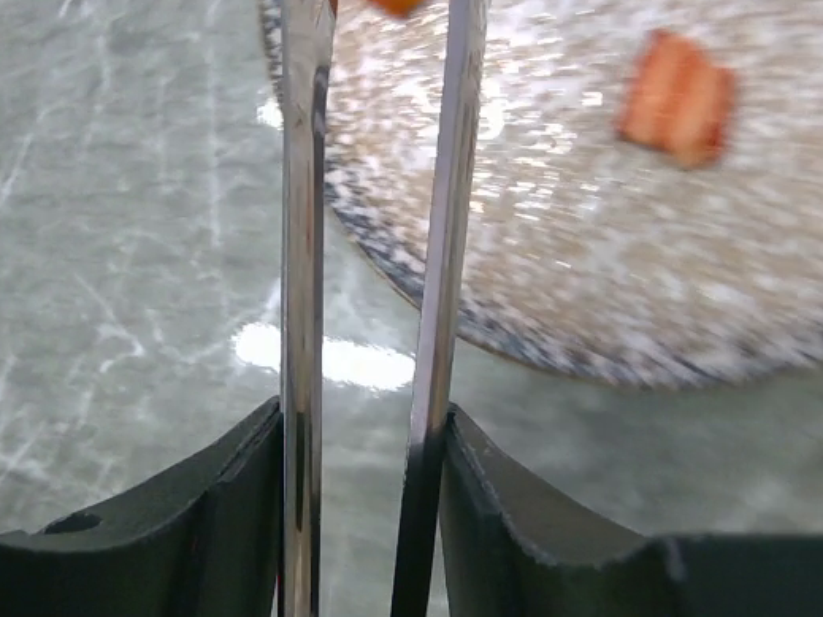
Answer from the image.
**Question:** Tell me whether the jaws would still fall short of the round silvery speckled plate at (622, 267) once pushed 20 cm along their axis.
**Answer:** no

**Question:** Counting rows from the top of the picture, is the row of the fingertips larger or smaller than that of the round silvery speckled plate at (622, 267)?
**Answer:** larger

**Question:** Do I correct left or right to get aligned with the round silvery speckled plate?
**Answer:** right

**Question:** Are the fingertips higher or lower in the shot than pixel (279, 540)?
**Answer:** higher

